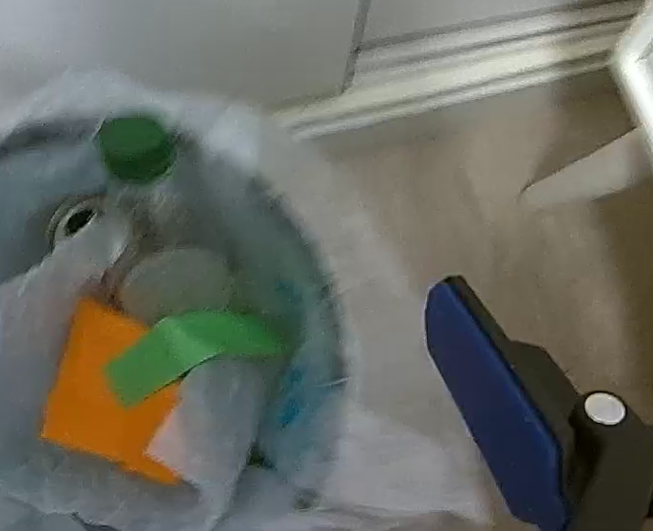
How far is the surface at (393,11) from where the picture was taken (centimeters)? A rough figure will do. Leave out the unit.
44
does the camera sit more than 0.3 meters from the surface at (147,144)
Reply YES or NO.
NO
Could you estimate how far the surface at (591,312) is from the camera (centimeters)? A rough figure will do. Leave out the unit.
61
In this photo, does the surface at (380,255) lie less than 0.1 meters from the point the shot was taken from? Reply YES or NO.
NO
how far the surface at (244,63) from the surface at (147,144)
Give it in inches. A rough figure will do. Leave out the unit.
9
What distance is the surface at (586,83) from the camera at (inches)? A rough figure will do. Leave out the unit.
24
